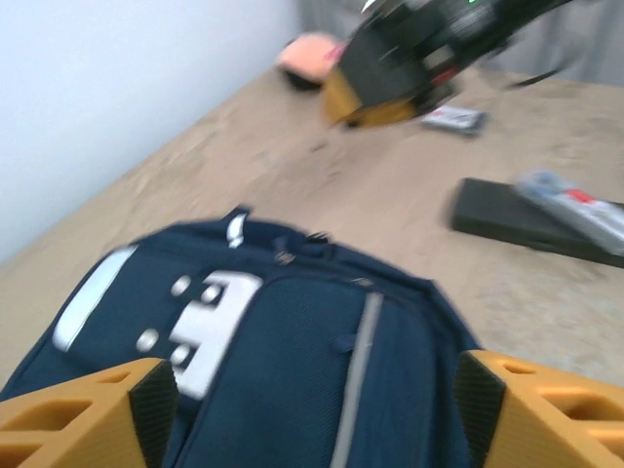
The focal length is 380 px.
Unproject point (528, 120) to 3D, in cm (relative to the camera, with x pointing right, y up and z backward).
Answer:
(32.0, 16.5, -55.0)

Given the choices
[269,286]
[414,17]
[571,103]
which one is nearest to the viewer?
[414,17]

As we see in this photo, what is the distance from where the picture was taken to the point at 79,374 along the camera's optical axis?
1.074 ft

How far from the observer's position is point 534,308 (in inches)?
14.32

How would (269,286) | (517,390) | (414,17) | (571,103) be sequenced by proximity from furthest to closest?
(571,103) → (269,286) → (414,17) → (517,390)

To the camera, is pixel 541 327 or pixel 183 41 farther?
pixel 183 41

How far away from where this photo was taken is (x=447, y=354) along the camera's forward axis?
0.950 ft

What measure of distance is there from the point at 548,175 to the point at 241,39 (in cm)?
64.2

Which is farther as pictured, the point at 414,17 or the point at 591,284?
the point at 591,284

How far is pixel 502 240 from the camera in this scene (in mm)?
419

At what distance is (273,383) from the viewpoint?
0.290 meters

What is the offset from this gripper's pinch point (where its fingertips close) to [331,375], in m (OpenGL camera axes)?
(0.016, -0.072, -0.193)

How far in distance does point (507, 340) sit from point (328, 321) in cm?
17.2

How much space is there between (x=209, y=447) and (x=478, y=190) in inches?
14.85

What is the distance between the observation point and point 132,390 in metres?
0.075

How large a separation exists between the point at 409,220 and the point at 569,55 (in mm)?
427

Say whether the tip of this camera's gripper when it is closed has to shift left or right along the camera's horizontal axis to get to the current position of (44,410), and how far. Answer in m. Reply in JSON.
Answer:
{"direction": "left", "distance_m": 0.051}

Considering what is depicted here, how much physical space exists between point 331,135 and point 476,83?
26.5cm

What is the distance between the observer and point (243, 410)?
11.10 inches

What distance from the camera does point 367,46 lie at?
25.5 centimetres

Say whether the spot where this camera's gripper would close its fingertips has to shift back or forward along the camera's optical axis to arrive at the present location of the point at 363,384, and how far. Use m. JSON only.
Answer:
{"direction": "forward", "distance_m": 0.184}

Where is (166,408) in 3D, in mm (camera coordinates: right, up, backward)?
(-34, -42, -91)

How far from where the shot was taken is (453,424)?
260 mm

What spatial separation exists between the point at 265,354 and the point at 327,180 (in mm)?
291

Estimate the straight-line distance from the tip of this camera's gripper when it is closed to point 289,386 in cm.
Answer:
21.0

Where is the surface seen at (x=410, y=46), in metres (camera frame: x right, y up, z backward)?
(0.067, 0.123, -0.249)

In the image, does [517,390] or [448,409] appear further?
[448,409]
